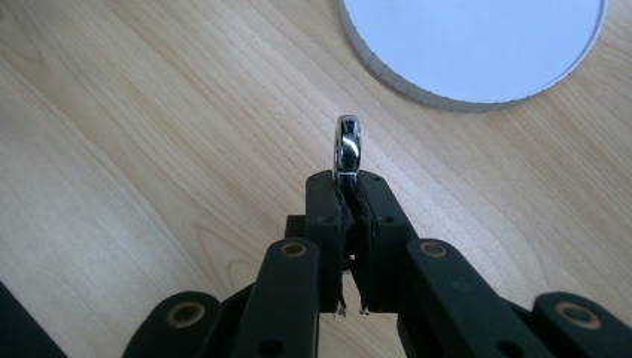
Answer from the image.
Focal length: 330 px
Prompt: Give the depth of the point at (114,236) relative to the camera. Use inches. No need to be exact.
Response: 7 in, roughly.

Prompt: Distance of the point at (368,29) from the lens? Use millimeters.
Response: Roughly 194 mm.

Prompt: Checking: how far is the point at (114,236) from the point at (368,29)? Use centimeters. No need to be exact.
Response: ~19 cm

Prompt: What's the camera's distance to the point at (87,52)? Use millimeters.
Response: It's about 202 mm away.

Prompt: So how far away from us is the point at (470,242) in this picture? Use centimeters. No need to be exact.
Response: Its depth is about 19 cm.

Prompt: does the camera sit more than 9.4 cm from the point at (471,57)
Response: Yes.

